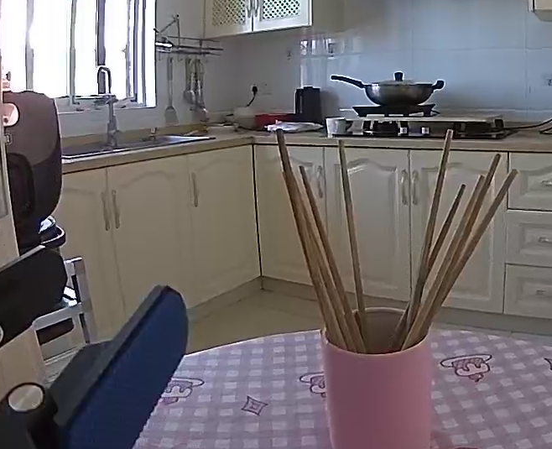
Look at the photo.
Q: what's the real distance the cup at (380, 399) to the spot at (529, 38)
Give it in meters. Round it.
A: 2.20 meters
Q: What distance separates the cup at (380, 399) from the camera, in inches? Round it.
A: 13 inches
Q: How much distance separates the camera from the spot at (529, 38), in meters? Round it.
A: 2.02 meters
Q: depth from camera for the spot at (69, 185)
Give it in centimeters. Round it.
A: 166 centimeters
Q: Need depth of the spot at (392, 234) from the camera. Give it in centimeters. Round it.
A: 212 centimeters
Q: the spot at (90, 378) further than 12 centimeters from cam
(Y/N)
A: N
